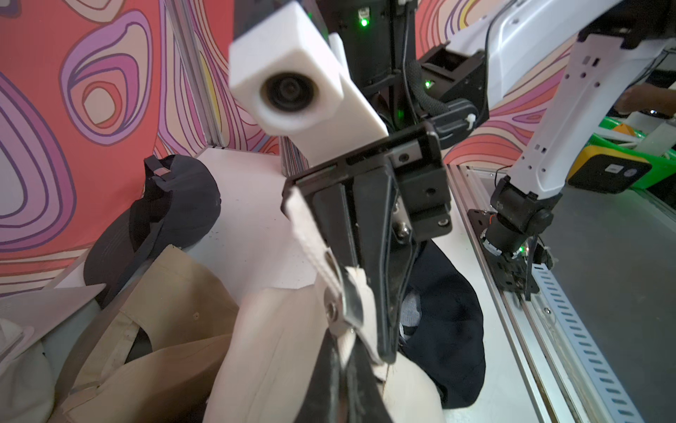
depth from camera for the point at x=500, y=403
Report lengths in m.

approximately 0.297 m

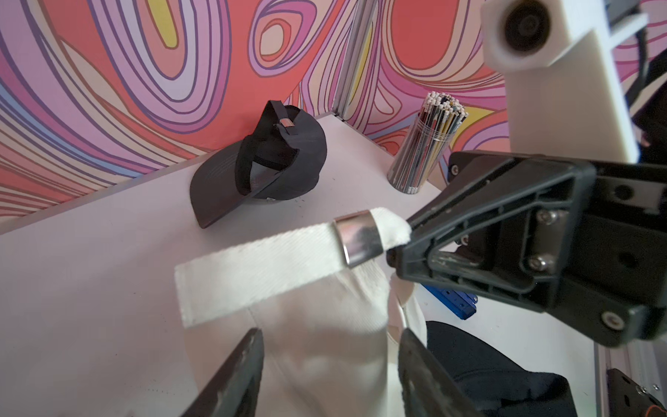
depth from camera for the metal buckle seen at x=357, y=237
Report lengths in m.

approximately 0.098 m

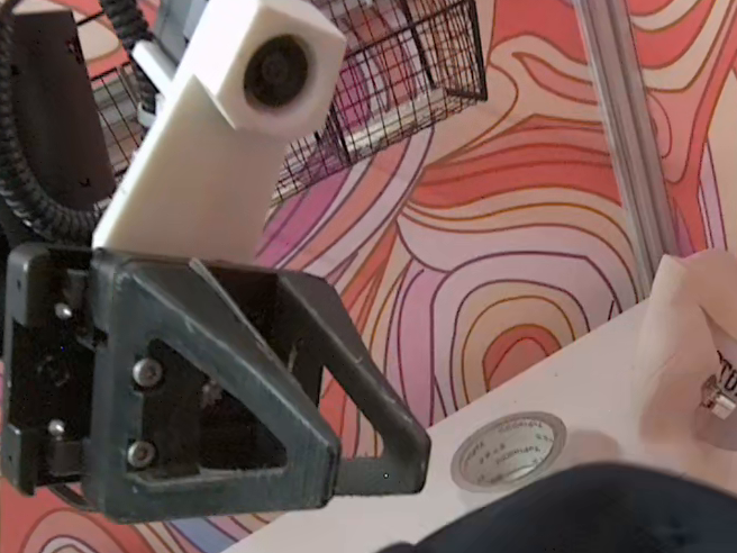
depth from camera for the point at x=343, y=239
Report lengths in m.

approximately 0.758 m

